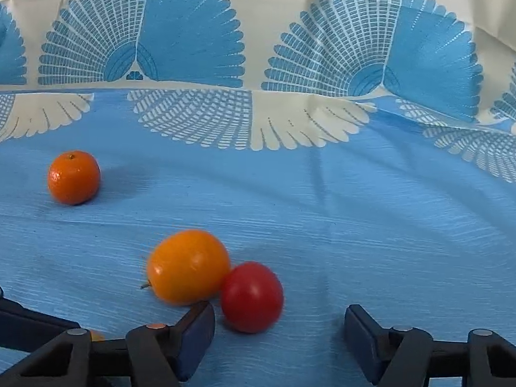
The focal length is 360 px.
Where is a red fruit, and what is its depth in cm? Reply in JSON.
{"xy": [252, 291], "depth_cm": 14.5}
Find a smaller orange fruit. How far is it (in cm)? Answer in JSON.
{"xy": [75, 173], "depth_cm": 20.3}
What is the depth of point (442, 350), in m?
0.09
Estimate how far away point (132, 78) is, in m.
0.38
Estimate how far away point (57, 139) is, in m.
0.29
